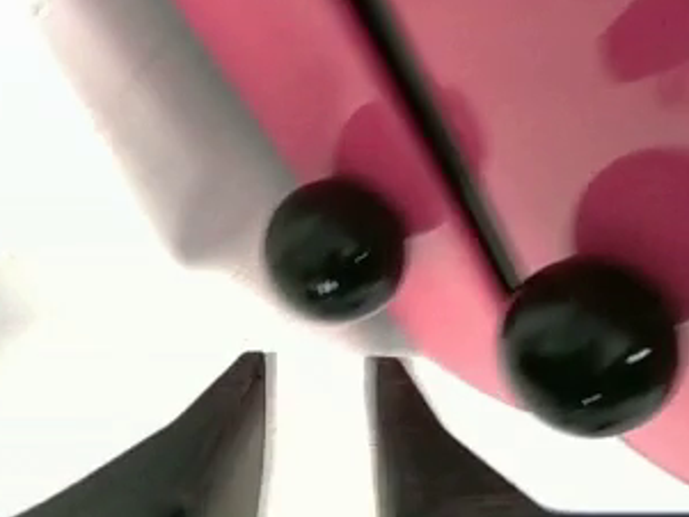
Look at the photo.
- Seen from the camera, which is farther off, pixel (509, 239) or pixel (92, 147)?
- pixel (92, 147)
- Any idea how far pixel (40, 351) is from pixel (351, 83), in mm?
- 90 mm
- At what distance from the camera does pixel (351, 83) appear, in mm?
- 148 mm
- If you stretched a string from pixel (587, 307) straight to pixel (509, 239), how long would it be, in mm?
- 24 mm
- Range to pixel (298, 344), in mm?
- 244 mm
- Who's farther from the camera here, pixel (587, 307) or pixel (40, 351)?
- pixel (40, 351)
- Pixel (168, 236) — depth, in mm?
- 202 mm
